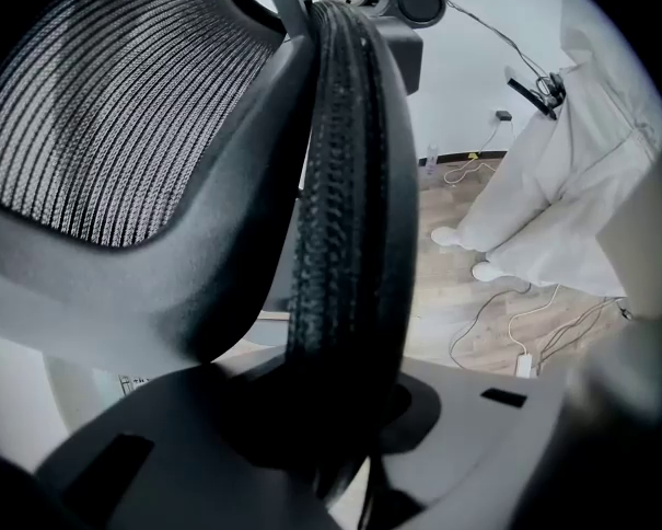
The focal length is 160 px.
| point (445, 242) ↔ point (460, 152) distance (millimeters) | 584 |
| point (460, 152) distance from viewpoint (millimeters) | 752 |
| point (428, 230) distance to camera (millimeters) | 873 |
